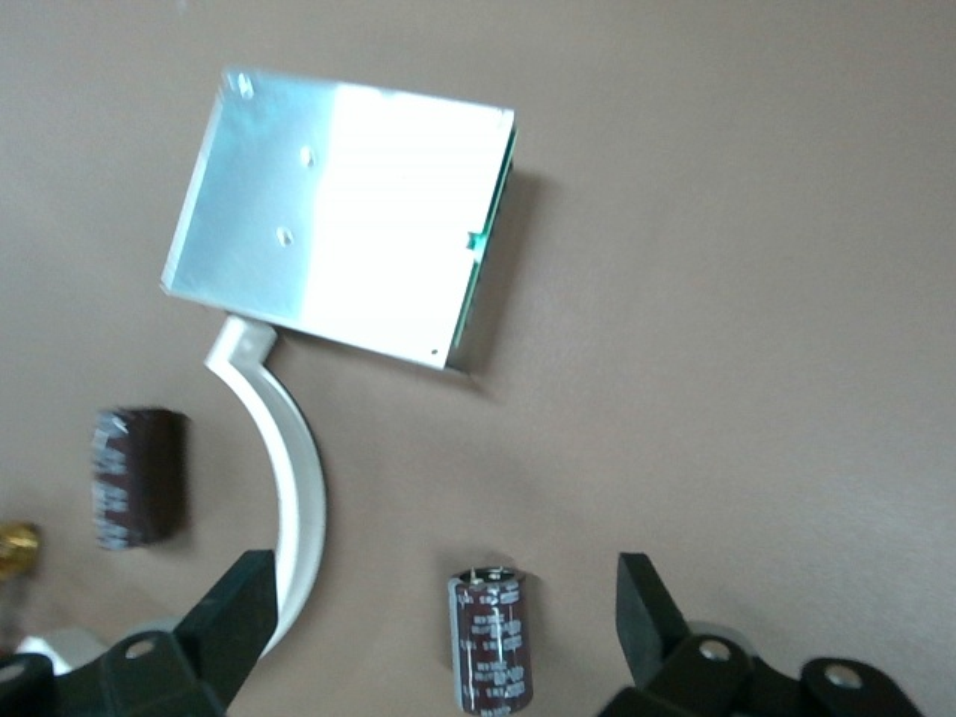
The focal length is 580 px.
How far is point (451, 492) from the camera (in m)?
0.245
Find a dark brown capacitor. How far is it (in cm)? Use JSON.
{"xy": [489, 646], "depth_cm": 21.0}
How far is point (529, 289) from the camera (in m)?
0.246
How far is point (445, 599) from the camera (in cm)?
24.2
